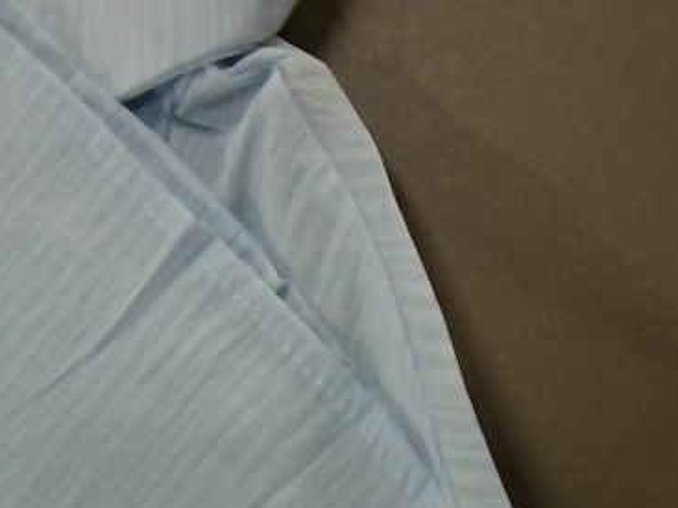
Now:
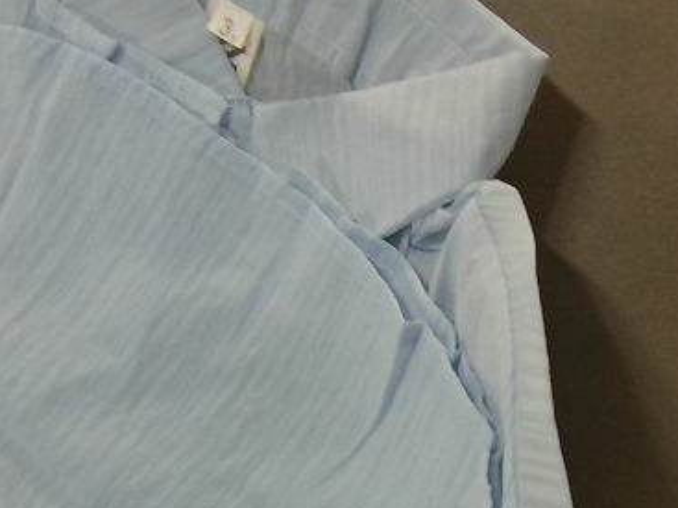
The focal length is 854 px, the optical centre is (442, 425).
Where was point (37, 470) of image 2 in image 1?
out of view
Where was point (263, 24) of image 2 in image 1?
out of view
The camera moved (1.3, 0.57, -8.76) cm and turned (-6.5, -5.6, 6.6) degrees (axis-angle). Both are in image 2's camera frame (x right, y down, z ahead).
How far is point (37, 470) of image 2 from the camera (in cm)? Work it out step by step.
Same point in image 1: out of view, so can't triangulate
Depth by eye ≈ 33.5 cm
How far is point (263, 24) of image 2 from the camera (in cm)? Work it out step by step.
Same point in image 1: out of view, so can't triangulate
Depth by eye ≈ 29.1 cm
